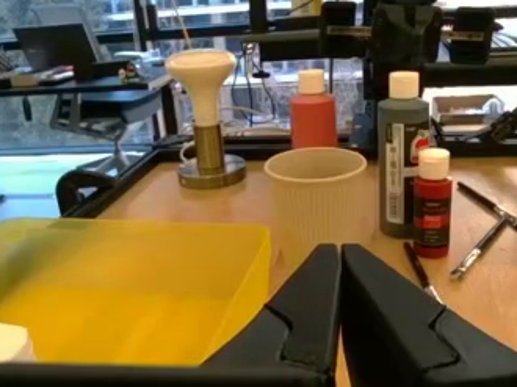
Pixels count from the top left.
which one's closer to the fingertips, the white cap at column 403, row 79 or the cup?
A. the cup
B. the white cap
A. the cup
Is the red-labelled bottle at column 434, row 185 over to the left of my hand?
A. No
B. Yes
A. No
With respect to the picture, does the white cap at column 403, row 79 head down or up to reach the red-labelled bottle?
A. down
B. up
A. down
